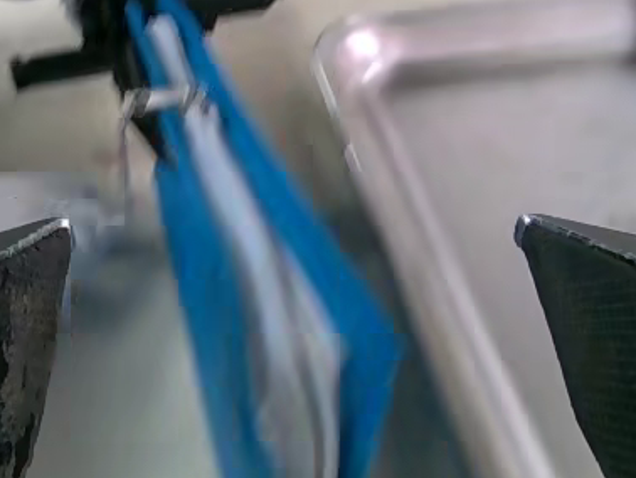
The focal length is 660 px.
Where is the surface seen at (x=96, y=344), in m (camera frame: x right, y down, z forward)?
(-0.073, 0.035, 0.212)

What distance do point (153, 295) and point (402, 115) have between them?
14.1 centimetres

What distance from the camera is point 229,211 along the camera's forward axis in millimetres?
150

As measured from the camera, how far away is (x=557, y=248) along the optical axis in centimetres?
9.5

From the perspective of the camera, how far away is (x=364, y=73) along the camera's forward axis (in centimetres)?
31.1

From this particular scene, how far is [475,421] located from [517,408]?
0.048 feet

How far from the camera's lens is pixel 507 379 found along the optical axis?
7.75 inches

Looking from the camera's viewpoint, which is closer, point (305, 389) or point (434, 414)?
point (305, 389)

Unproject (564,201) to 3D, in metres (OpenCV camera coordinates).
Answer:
(0.093, -0.015, 0.266)

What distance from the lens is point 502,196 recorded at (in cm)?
26.6

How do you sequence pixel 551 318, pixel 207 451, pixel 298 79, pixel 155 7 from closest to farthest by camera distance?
pixel 551 318
pixel 207 451
pixel 155 7
pixel 298 79

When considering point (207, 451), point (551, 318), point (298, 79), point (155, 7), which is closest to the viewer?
point (551, 318)

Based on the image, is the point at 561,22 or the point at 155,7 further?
the point at 561,22

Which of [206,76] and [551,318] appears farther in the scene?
[206,76]

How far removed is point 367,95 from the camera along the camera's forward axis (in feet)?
0.994

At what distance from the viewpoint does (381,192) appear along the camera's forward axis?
9.63 inches

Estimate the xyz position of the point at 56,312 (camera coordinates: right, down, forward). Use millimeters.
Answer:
(-37, 10, 90)

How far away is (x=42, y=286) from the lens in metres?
0.084

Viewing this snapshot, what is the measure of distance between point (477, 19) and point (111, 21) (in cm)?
18.1

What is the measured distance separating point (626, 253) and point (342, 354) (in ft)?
0.174

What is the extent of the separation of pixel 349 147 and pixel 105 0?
0.110 meters

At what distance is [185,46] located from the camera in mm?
202

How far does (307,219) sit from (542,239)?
52 mm
